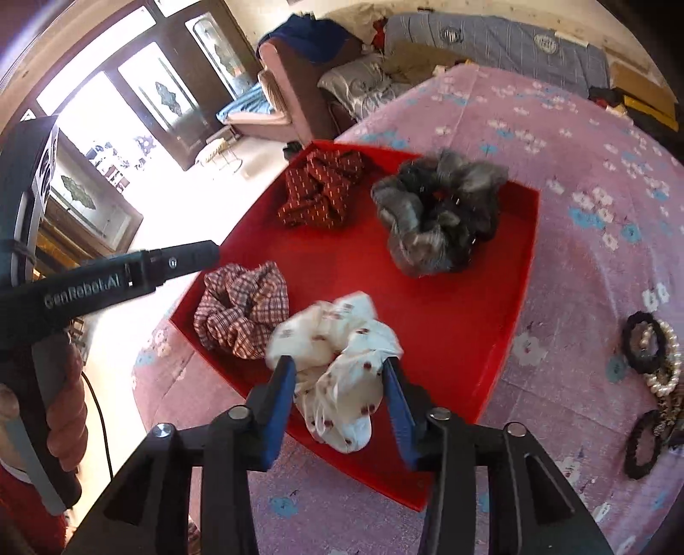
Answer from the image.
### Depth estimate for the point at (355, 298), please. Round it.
15 centimeters

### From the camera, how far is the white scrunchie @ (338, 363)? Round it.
12 centimeters

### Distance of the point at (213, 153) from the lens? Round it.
185 centimeters

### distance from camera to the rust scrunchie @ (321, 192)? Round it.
22 centimeters

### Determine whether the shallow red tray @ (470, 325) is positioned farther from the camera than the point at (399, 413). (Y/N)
Y

